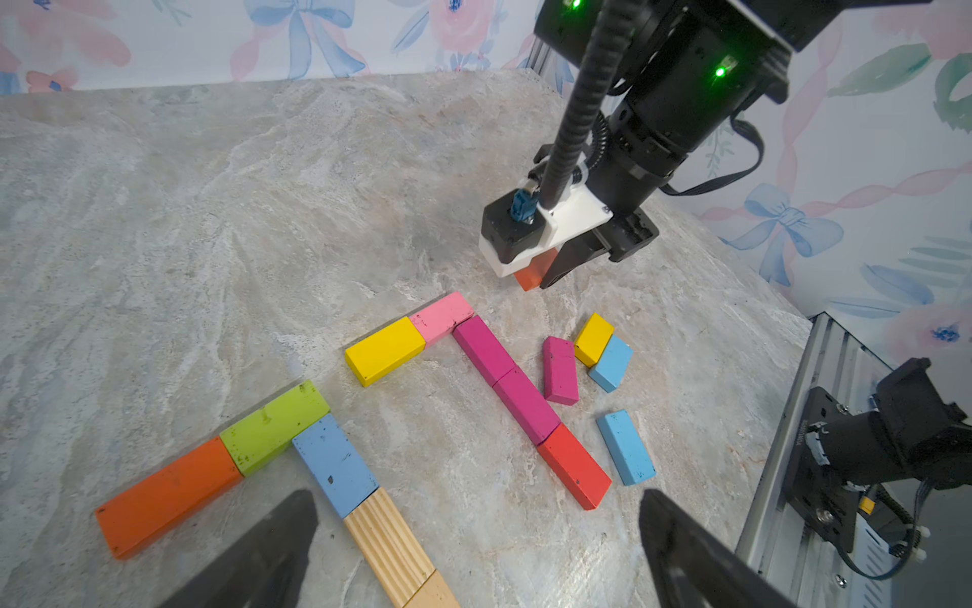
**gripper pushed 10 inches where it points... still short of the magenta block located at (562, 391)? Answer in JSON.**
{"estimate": false}

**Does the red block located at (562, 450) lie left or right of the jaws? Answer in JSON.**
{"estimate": "right"}

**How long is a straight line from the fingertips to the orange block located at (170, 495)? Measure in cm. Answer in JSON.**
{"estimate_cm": 21.1}

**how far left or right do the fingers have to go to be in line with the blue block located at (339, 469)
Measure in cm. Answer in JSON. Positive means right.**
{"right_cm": -9.4}

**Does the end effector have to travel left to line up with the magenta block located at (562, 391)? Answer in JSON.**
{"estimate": false}

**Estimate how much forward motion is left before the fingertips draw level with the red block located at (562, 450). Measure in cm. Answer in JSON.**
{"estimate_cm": 14.3}

